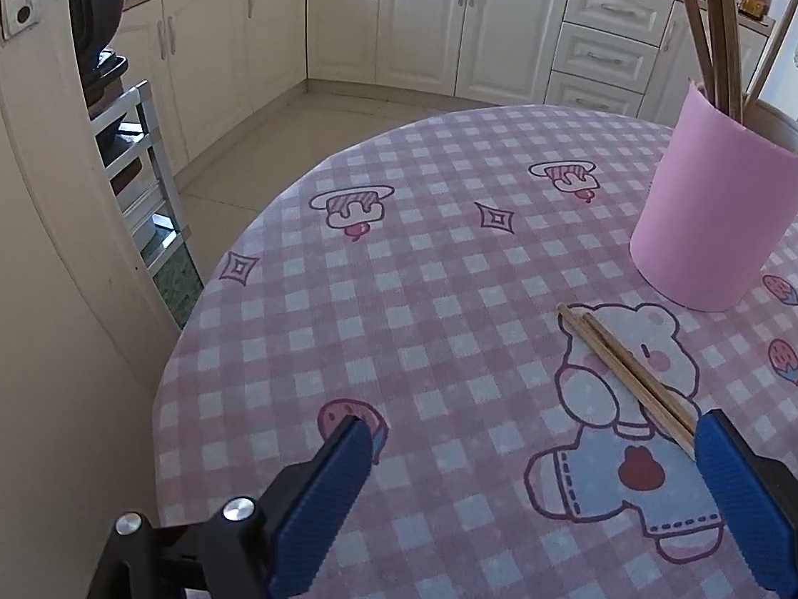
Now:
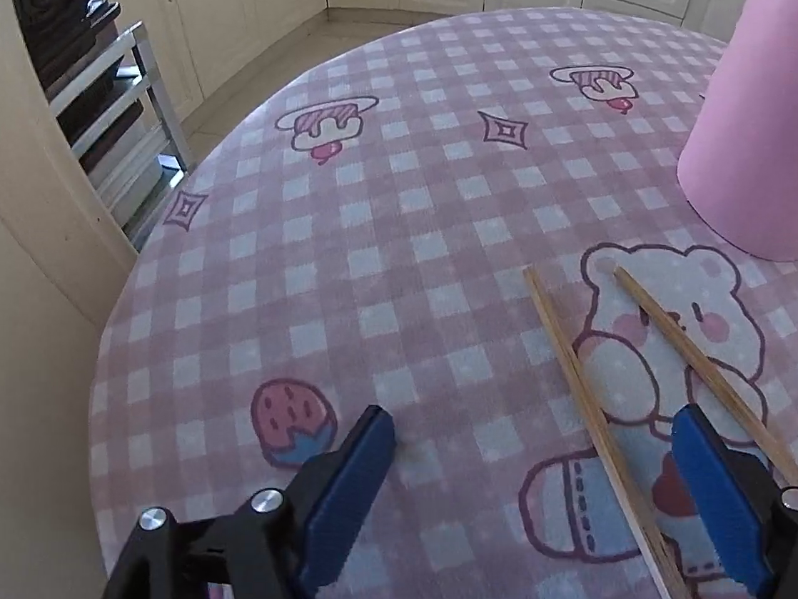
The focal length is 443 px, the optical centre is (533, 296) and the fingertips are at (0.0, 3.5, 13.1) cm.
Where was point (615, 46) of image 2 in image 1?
[581, 142]
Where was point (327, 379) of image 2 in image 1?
[378, 399]
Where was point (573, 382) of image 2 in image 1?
[556, 399]
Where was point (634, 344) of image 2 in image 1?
[599, 373]
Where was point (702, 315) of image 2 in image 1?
[649, 353]
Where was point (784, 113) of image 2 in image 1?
[705, 203]
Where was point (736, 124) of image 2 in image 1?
[671, 212]
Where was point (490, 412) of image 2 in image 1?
[500, 420]
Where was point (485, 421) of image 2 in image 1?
[496, 425]
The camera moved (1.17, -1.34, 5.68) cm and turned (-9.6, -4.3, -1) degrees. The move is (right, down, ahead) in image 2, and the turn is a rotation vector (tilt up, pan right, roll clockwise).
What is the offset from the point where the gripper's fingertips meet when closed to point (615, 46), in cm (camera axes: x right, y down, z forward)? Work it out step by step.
In image 1: (581, 142)
Lens distortion: too large to triangulate
Depth by eye: about 26.3 cm
Right of the camera: about 5.6 cm
Down from the camera: about -17.0 cm
From the fingertips = (right, down, depth) - fingertips = (5.6, -17.0, 26.3) - (0.0, 3.5, 13.1) = (5.6, -20.5, 13.2) cm
Between the fingers? no
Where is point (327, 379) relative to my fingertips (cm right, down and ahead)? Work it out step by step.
In image 1: (378, 399)
Lens distortion: too large to triangulate
Depth by eye: about 12.1 cm
Right of the camera: about -6.2 cm
Down from the camera: about 2.5 cm
From the fingertips = (right, down, depth) - fingertips = (-6.2, 2.5, 12.1) - (0.0, 3.5, 13.1) = (-6.2, -1.0, -1.0) cm
Between the fingers? no
